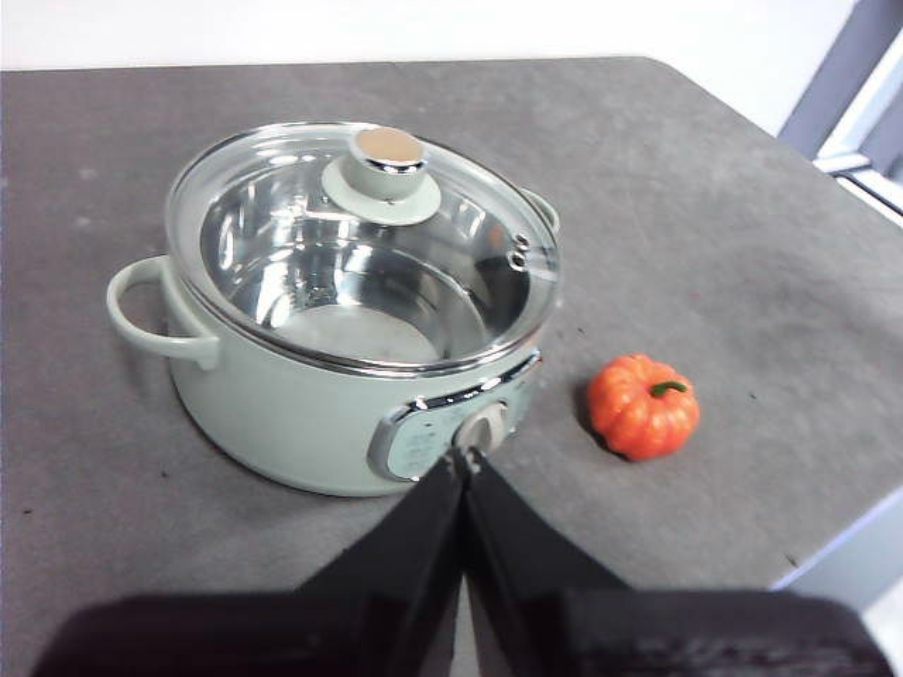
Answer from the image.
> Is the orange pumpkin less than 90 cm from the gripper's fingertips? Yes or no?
yes
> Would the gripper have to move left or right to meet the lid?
left
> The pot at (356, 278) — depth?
~51.8 cm
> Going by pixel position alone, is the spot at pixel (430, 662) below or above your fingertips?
below
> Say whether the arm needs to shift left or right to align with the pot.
left
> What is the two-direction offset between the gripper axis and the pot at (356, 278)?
left by 8.5 cm; down by 6.3 cm
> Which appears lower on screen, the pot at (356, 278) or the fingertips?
the fingertips
